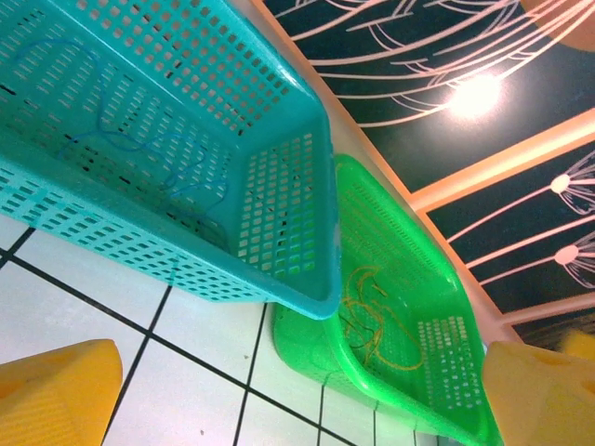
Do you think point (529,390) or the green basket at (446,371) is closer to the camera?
point (529,390)
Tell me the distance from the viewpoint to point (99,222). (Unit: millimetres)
Somewhere near 196 millimetres.
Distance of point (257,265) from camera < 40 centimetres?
yes
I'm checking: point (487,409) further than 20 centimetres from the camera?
yes
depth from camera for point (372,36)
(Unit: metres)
It's roughly 0.383 metres from the lens.
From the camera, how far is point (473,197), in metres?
The camera is 0.508 metres from point (473,197).
